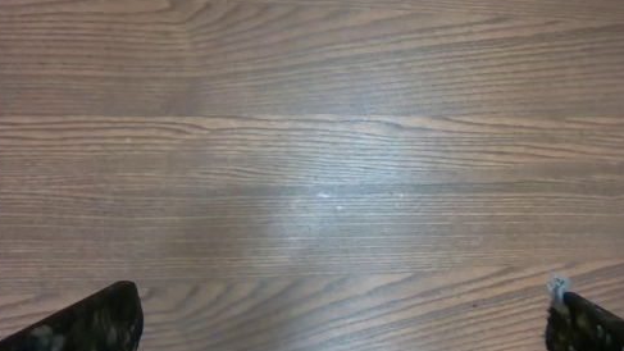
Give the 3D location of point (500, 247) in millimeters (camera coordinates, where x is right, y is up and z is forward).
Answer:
(202, -78, 431)

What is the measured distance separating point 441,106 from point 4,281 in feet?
1.47

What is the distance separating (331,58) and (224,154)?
0.490ft

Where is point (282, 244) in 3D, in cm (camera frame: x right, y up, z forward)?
(-2.8, -6.7, 41.7)

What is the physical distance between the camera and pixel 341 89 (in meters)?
0.44

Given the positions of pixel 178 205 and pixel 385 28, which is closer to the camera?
pixel 178 205

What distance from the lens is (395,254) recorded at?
0.42 metres

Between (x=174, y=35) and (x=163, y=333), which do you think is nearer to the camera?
(x=163, y=333)

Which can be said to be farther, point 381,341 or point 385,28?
point 385,28

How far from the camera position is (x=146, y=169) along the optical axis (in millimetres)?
416

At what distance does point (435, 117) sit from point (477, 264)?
0.16m

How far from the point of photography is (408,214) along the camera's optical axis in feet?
1.40

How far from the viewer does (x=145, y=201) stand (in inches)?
16.25

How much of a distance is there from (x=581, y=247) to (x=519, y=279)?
83mm

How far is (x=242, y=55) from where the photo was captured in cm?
43.3

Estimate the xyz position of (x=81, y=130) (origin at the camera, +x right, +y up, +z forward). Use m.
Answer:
(-0.218, 0.044, 0.415)

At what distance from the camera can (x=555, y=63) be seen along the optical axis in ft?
1.50

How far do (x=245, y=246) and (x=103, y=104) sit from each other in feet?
0.64

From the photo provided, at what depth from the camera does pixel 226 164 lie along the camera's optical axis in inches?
16.57

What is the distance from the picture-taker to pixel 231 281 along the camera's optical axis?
16.15 inches

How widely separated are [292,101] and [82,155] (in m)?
0.21
